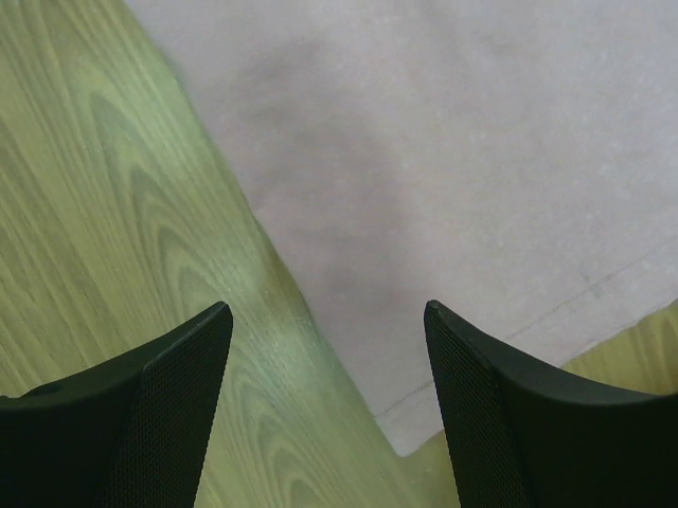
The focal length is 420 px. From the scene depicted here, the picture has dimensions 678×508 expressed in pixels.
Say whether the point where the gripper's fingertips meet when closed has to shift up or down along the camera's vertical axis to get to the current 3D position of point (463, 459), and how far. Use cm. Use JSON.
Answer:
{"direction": "down", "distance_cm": 3.3}

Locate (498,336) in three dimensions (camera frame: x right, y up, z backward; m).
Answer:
(0.079, -0.040, -0.210)

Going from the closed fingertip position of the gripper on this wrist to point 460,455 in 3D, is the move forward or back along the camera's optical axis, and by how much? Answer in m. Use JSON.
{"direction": "back", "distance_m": 0.040}

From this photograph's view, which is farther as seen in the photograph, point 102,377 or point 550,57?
point 550,57

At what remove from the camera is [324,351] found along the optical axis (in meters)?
0.210

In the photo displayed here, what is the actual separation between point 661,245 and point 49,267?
0.981 feet

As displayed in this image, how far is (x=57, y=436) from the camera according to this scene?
0.061 meters

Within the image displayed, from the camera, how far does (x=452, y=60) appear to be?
0.183 metres

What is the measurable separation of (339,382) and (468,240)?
96mm

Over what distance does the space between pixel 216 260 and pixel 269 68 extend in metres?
0.091

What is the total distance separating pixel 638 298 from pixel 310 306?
0.540 ft

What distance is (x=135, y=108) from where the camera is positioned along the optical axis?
0.185 metres

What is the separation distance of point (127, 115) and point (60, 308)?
0.327 ft

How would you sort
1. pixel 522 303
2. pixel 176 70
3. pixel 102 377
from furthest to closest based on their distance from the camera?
pixel 522 303, pixel 176 70, pixel 102 377

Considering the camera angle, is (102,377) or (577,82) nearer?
(102,377)

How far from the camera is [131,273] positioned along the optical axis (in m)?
0.200

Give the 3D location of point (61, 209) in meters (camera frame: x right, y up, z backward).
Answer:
(-0.131, 0.022, -0.193)

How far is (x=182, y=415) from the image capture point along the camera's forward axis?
10.6 centimetres

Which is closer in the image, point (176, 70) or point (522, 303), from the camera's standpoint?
point (176, 70)

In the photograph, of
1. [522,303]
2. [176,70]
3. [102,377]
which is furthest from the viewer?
[522,303]

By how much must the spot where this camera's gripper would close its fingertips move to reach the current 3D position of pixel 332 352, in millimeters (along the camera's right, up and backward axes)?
(1, -29, -61)

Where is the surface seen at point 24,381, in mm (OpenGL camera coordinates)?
(-162, -64, -209)

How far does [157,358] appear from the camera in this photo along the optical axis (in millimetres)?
94

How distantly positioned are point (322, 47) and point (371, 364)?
0.152 meters

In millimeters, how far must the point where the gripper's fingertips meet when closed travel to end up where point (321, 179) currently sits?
70

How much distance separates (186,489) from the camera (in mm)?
109

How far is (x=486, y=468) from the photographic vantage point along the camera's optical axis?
88mm
